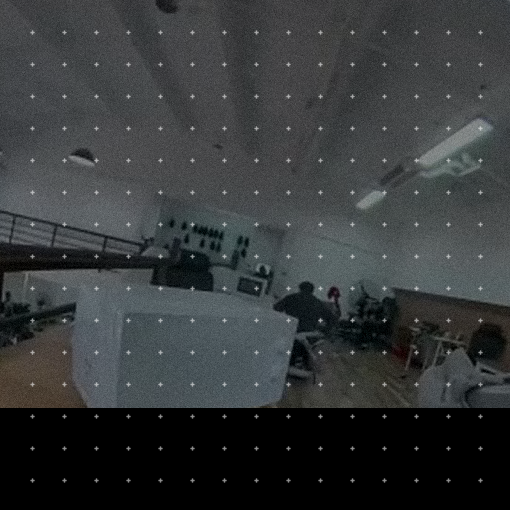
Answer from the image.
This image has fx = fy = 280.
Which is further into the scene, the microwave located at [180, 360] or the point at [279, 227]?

the point at [279, 227]

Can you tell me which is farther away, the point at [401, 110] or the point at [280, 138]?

the point at [280, 138]

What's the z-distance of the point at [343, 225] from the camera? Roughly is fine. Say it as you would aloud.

six hundred four centimetres

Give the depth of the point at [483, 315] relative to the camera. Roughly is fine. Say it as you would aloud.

two hundred seventy-six centimetres

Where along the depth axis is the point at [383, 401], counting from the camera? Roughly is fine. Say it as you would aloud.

two hundred thirty-two centimetres

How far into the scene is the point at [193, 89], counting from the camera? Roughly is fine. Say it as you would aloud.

five hundred thirty-five centimetres

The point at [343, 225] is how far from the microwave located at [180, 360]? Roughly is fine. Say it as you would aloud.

five hundred ninety-three centimetres

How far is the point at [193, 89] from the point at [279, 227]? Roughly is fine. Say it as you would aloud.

three hundred thirteen centimetres

